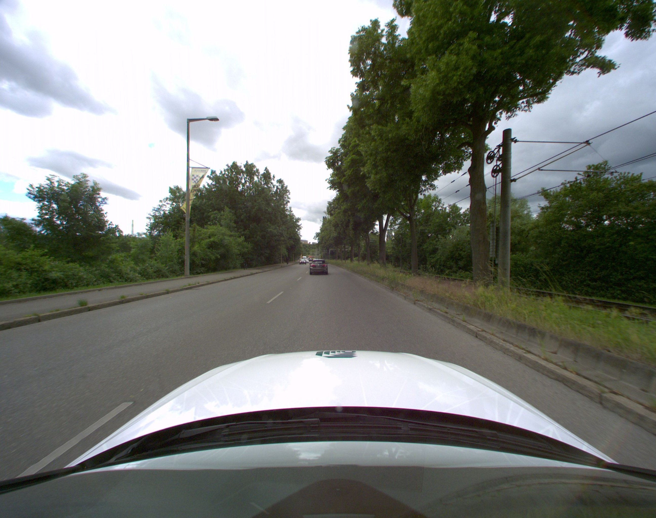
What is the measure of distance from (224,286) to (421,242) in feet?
127

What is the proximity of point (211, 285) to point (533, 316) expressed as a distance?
14211mm

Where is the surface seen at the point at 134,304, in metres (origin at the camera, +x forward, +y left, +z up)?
(8.15, 6.59, -1.54)

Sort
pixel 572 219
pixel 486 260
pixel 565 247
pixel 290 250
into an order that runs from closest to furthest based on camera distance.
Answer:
pixel 486 260 < pixel 572 219 < pixel 565 247 < pixel 290 250

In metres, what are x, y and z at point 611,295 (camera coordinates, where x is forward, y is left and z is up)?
(15.95, -18.10, -2.40)

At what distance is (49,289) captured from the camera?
32.3 feet

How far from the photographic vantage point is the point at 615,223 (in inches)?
626

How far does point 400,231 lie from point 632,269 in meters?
39.6

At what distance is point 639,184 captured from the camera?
1421 cm

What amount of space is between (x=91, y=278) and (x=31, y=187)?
16.8ft

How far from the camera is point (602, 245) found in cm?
1603

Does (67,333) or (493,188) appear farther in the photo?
(493,188)

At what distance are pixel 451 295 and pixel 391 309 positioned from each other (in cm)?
180

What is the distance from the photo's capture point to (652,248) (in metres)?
14.5

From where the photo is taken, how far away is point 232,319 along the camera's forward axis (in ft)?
20.2

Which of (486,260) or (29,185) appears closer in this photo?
(486,260)

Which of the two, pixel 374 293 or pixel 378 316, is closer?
pixel 378 316

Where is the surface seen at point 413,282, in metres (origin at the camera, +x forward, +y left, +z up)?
(9.86, -3.24, -0.98)

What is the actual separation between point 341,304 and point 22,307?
8.86 m

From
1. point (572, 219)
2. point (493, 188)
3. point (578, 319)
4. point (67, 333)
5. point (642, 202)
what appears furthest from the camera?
point (572, 219)

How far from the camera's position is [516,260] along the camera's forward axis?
22.7 meters

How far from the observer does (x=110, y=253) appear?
14.0 metres

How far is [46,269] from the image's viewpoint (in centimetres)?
927
